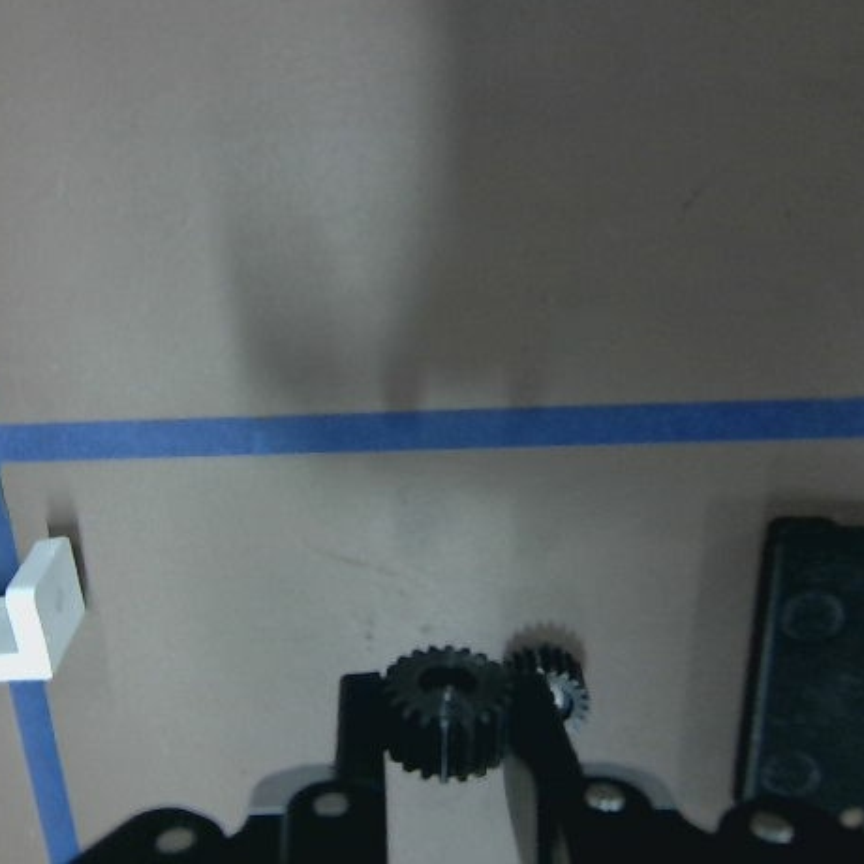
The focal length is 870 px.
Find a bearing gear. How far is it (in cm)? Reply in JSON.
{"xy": [447, 694], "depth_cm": 14.6}
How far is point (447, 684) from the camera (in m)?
0.148
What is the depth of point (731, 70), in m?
0.181
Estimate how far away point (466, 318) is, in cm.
19.9
